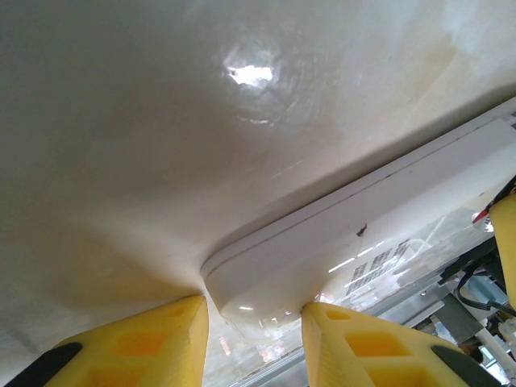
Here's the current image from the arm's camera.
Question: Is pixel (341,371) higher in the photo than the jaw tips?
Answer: no

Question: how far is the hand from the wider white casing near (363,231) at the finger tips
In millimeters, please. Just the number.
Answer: 40

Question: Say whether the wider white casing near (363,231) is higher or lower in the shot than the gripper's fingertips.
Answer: higher

